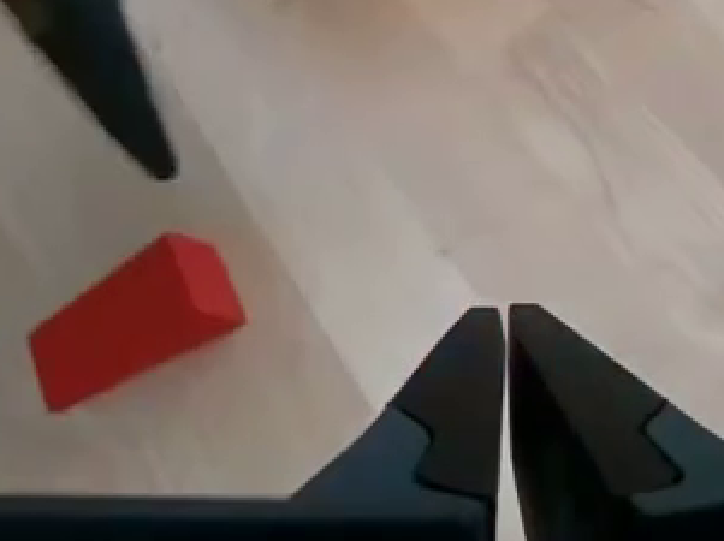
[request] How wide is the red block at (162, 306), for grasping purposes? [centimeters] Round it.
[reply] Roughly 3 cm.
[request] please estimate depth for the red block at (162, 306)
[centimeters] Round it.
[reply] Looks like 23 cm.
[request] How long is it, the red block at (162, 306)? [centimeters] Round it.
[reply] It comes to about 7 cm.
